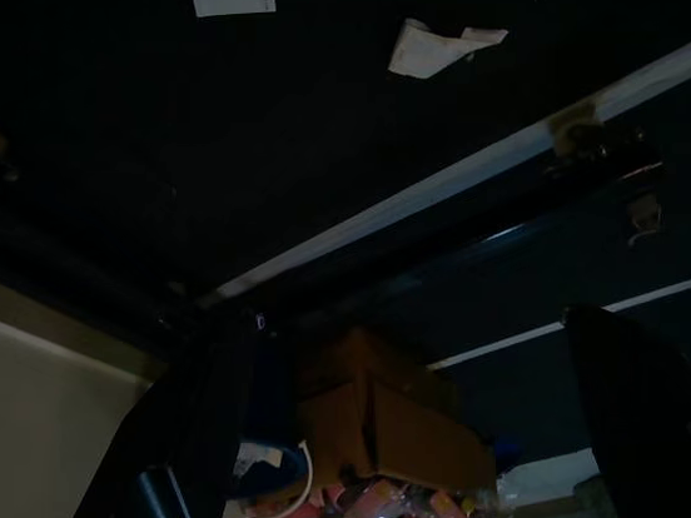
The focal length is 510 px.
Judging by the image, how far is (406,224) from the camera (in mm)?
689

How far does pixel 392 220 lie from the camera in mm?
687

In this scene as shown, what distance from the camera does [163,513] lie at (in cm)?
7.1

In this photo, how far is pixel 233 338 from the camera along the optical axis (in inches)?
3.67

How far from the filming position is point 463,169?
2.029 ft

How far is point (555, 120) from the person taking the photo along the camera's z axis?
1.829ft

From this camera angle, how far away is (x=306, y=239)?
2.329ft

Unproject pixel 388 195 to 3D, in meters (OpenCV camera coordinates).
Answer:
(0.055, -0.080, 0.649)

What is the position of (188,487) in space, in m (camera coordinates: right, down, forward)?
(-0.023, 0.033, 0.074)

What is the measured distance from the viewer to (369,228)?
698 millimetres

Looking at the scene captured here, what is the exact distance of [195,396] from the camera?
3.11 inches

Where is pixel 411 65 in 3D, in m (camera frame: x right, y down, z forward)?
(0.062, -0.182, 0.482)
